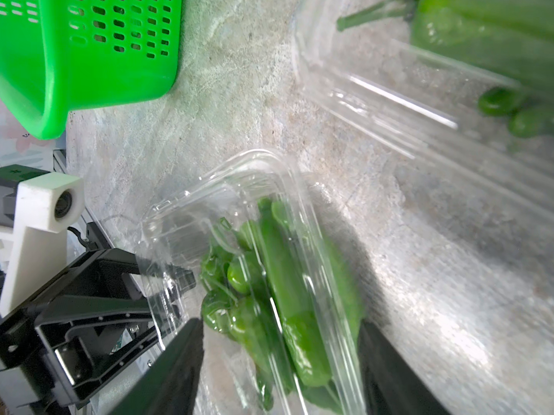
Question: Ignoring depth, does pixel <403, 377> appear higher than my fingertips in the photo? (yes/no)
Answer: no

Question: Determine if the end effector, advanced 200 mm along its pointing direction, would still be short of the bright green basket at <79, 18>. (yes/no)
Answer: no

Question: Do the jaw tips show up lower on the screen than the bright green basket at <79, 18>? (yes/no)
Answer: yes

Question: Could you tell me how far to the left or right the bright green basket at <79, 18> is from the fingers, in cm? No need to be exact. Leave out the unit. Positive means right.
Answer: -12

